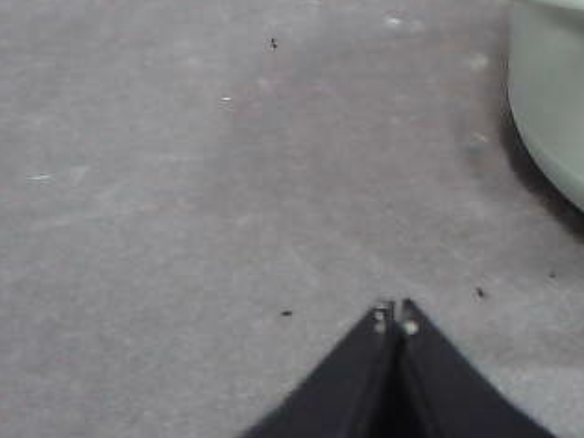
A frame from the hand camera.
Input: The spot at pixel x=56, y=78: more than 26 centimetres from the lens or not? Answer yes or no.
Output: yes
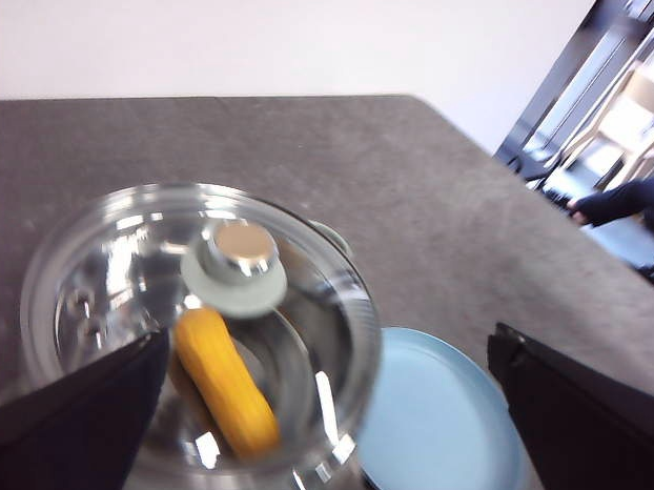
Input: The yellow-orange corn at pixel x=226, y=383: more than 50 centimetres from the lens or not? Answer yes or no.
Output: no
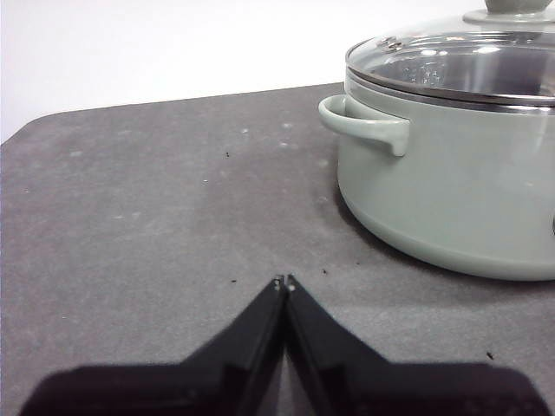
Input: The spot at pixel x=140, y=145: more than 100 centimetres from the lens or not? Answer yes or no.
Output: no
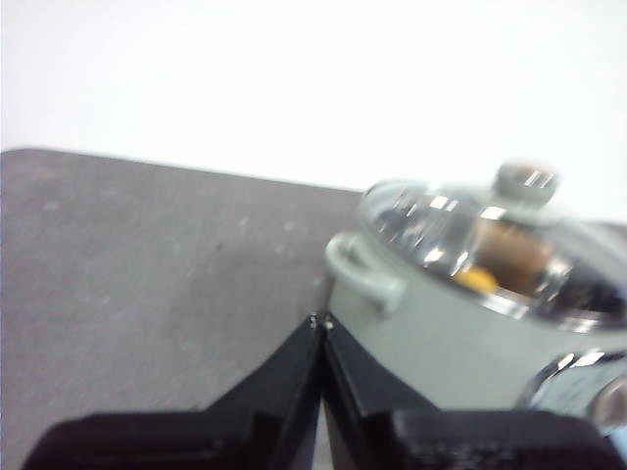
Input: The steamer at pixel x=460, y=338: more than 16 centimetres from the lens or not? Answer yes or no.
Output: yes
